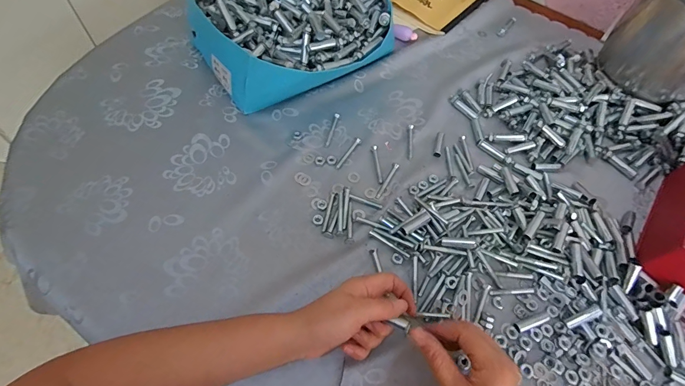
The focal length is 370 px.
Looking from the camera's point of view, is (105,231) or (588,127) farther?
(588,127)

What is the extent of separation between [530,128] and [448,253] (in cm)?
24.0

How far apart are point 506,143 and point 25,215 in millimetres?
625

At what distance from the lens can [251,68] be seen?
1.556 feet

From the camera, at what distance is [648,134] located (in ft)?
1.772

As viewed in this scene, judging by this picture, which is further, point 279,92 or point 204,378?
point 279,92

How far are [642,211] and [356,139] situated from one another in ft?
1.319

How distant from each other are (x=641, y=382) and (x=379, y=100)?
464mm

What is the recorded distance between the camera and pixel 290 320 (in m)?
0.326

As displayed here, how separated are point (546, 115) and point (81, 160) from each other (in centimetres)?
63.7

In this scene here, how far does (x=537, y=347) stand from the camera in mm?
395

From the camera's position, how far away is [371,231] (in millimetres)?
447

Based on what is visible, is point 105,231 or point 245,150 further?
point 245,150

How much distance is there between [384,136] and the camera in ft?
1.746

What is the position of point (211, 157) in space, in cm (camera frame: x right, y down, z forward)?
(-17.4, -4.7, 49.0)

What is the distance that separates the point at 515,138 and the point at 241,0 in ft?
1.459

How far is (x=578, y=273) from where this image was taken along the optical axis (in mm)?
423

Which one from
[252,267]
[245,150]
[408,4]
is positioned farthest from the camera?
[408,4]

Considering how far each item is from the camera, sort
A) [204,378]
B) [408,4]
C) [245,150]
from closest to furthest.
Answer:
[204,378] → [245,150] → [408,4]

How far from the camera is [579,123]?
20.86 inches

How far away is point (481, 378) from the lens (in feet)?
0.965

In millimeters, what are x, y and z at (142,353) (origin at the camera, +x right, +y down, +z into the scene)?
(-169, 135, 310)

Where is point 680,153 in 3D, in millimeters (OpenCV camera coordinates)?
(475, -55, 516)
